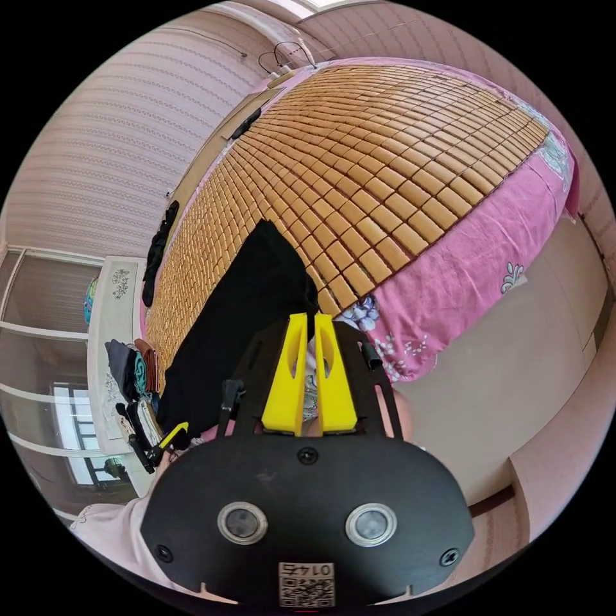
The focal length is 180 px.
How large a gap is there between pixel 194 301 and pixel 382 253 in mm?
468

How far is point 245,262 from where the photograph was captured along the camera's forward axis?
288 mm

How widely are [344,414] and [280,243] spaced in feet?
0.785

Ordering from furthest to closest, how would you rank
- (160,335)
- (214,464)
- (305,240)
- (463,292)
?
(160,335) → (305,240) → (463,292) → (214,464)

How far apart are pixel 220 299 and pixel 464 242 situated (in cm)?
38.1

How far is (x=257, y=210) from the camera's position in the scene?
0.294 meters

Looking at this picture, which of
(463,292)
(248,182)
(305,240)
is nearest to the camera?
(463,292)

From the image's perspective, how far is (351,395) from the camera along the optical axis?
0.068 metres

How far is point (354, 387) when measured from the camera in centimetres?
7.1

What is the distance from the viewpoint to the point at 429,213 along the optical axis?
143 millimetres

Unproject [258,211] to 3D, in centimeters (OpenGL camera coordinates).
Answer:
(-9.5, 19.2, -29.1)

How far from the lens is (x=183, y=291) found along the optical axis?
49.9cm

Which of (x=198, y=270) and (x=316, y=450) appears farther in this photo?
(x=198, y=270)

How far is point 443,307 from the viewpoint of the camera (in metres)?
0.145

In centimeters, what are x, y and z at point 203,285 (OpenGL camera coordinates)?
(-26.7, 7.7, -40.2)

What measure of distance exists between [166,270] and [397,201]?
953 mm

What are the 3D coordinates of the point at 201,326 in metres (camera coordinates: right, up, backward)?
(-0.245, -0.023, -0.363)

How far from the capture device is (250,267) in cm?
27.9

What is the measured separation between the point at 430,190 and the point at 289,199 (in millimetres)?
202

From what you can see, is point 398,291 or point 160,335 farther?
point 160,335

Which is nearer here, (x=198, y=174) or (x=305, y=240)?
(x=305, y=240)

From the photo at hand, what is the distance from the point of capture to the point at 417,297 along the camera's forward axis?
0.510 feet

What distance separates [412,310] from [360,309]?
0.175 feet
